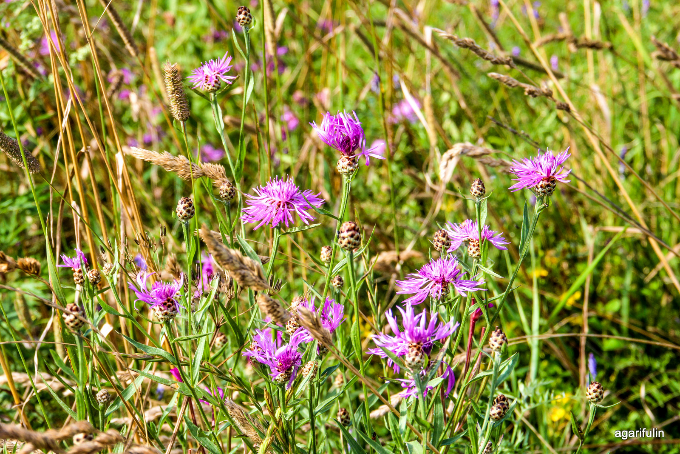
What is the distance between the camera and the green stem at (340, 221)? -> 0.394 meters
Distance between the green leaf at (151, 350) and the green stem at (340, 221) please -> 0.123 meters
